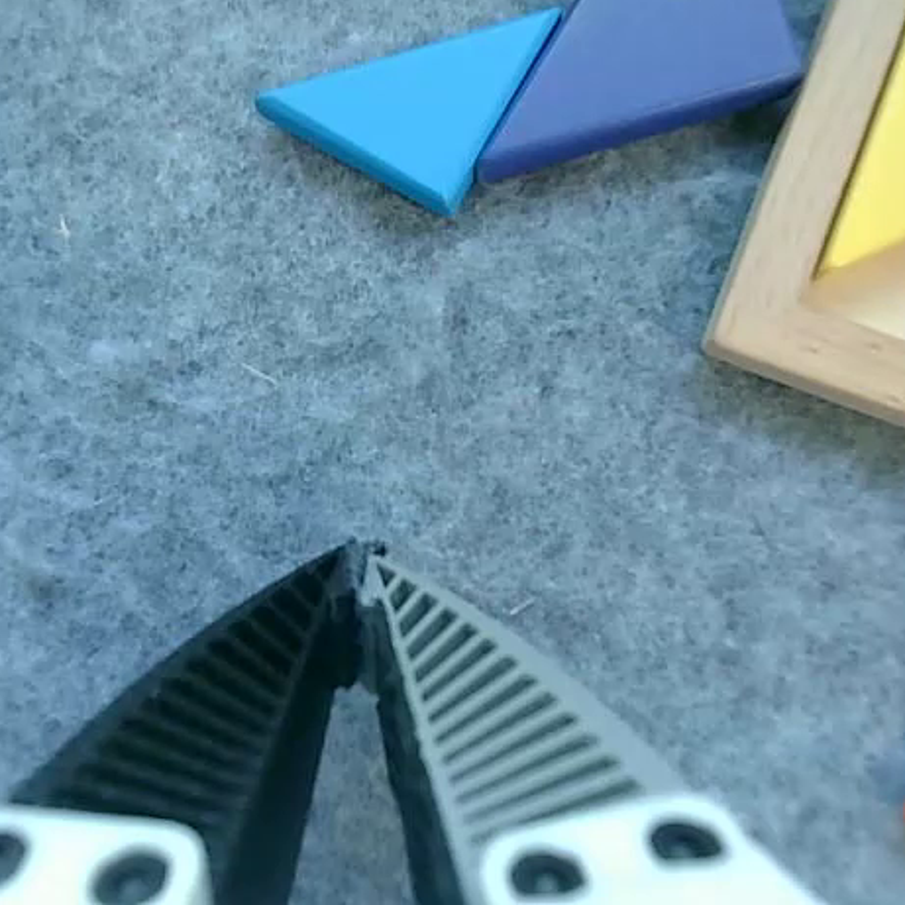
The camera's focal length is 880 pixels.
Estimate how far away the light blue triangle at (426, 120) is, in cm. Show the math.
Real span ≈ 2.5 cm
Edges: (406, 51), (453, 213)
Apparent span = √((453 − 406)² + (213 − 51)²) = 169 px
Distance = focal length × real span ÷ apparent span = 880 × 2.5 ÷ 169 = 13.0 cm
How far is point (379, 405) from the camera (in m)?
0.134
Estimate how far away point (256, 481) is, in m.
0.136
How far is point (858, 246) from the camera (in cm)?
11.6
